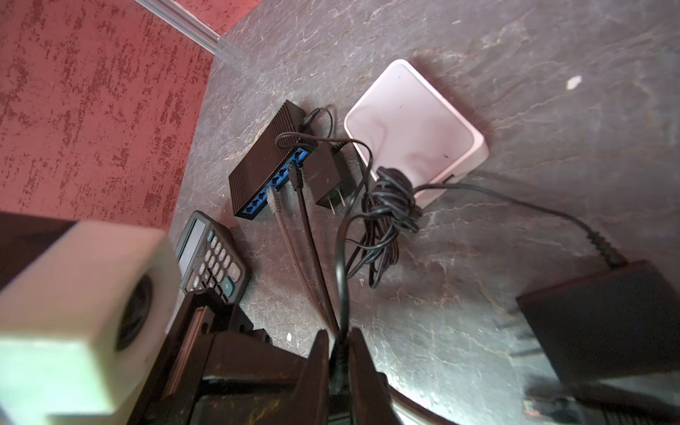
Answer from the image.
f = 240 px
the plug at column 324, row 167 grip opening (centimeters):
4
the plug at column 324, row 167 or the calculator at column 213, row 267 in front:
plug
